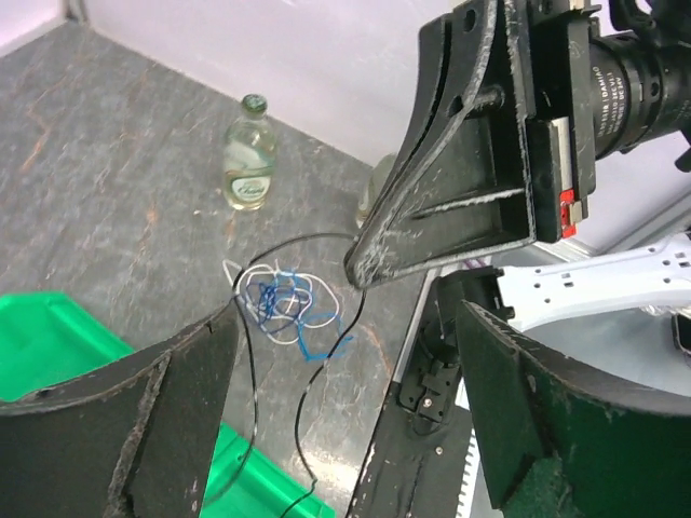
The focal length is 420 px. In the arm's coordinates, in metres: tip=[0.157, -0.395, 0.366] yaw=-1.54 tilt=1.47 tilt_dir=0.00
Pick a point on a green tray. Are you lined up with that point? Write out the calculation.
Green tray: pixel (54, 342)
Going straight down, the gripper lands at: (267, 460)
Error right in the image ≈ -0.230 m
Error up in the image ≈ 0.108 m
Image right, in the arm's axes = (cos(yaw), sin(yaw)) = (cos(-1.54), sin(-1.54)) = (0.031, -1.000)
Image up, in the arm's axes = (-sin(yaw), cos(yaw)) = (1.000, 0.031)
Move = error right × image right + error up × image up = -0.230 × (0.031, -1.000) + 0.108 × (1.000, 0.031) = (0.101, 0.233) m
Goal = tip + move = (0.157, -0.395) + (0.101, 0.233) = (0.258, -0.162) m
Length of the move = √(0.101² + 0.233²) = 0.254 m
Lined up (within 0.02 m)? 0.254 ≥ 0.02, so no
